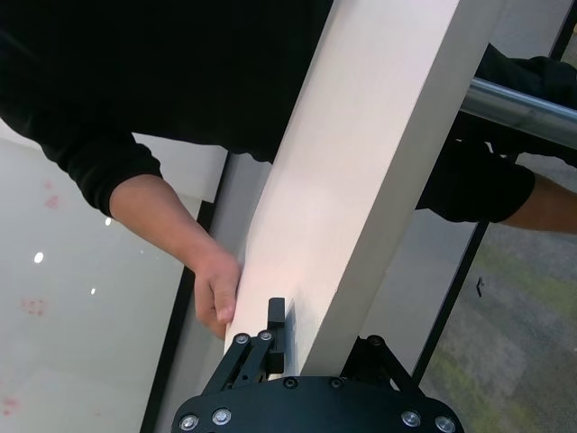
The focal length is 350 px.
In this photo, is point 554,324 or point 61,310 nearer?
point 554,324

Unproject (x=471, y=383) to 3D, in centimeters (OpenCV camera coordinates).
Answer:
(54.5, 47.5, 101.9)

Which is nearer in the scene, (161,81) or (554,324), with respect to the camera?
(161,81)

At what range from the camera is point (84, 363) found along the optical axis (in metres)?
1.37

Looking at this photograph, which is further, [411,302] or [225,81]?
[411,302]

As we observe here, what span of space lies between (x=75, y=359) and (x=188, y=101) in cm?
128.6

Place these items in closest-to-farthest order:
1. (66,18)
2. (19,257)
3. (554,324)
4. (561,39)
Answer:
(66,18)
(554,324)
(561,39)
(19,257)

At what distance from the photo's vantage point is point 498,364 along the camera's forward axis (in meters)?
0.94

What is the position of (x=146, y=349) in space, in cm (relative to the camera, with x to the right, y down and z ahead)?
(-53.8, 50.5, 137.4)

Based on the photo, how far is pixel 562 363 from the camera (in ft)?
2.58

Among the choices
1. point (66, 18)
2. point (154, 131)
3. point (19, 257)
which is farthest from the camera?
point (19, 257)

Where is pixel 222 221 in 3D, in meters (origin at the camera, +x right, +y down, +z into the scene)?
(-0.228, 0.005, 1.301)

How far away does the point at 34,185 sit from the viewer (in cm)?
119.6

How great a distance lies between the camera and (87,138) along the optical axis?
549mm

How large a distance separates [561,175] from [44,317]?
5.681ft

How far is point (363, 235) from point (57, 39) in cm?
51.0

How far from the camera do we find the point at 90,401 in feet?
4.63

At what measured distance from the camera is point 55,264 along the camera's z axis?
126.6 cm

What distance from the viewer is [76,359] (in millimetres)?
1359

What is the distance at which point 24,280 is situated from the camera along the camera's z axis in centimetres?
126.9

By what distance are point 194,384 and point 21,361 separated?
660 mm

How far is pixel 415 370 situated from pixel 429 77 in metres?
1.40

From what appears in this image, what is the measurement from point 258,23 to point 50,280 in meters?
1.24
